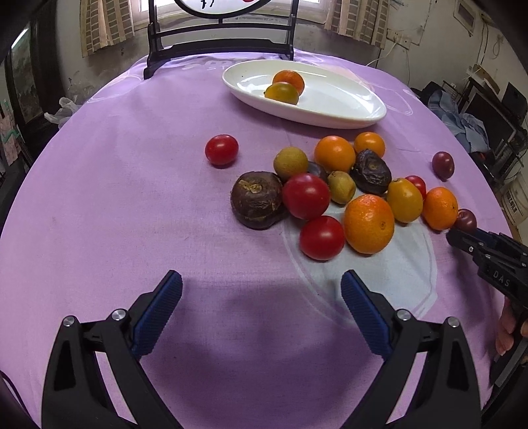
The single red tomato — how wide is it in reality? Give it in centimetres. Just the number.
3.0
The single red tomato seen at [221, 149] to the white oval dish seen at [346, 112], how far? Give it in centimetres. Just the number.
21.3
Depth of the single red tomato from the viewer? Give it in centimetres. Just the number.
16.7
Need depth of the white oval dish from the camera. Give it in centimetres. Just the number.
25.8
